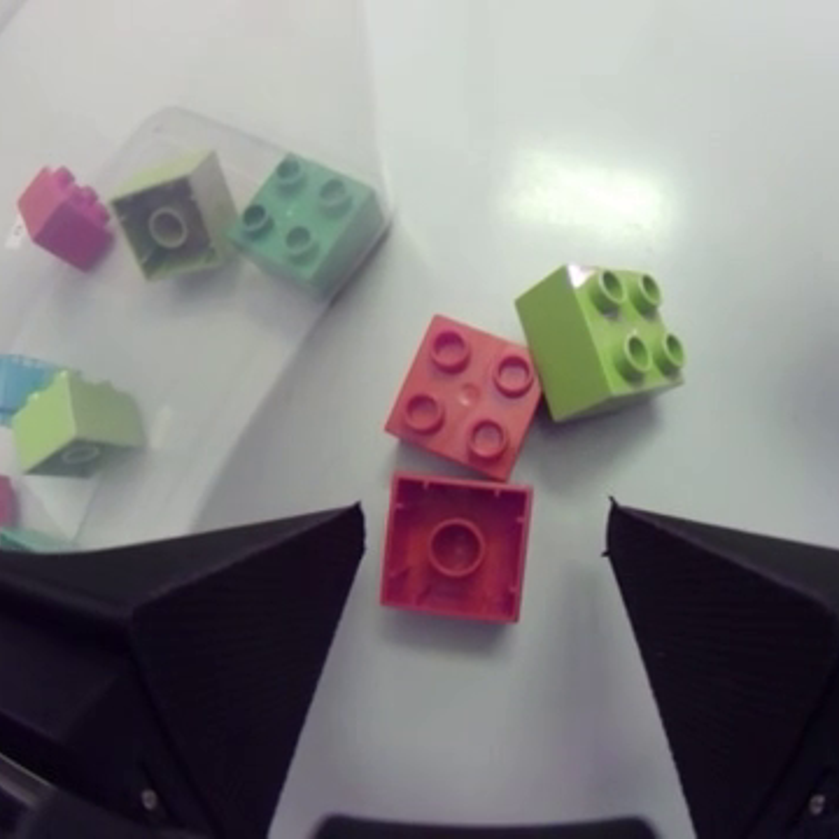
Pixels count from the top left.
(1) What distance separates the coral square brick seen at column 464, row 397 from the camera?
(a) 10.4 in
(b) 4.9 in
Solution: b
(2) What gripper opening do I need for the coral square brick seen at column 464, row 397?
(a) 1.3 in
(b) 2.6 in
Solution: a
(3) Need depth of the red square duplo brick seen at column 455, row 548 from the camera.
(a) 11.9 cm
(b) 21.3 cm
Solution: a
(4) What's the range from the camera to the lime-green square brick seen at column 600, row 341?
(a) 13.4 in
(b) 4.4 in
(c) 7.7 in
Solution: b
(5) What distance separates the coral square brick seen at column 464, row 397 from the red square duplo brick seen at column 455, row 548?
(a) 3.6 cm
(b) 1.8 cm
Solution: a
